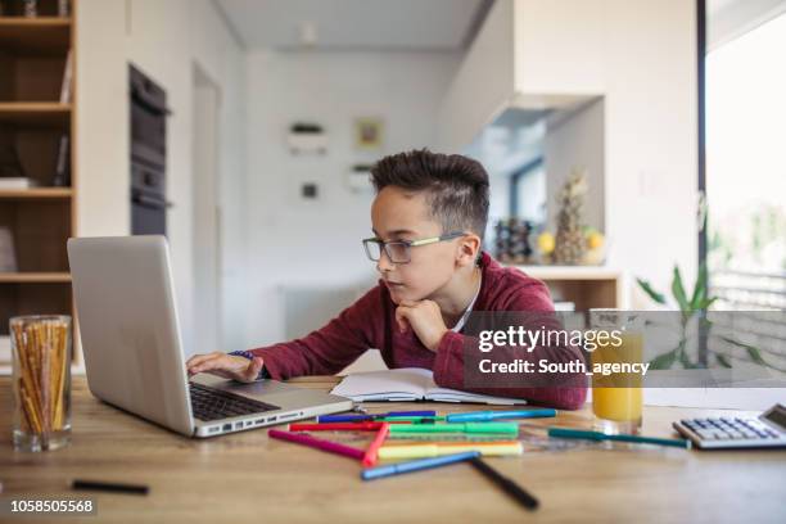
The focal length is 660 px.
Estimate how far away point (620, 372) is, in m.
0.821
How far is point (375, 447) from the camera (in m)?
0.737
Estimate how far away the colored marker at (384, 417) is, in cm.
88.3
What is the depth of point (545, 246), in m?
2.936
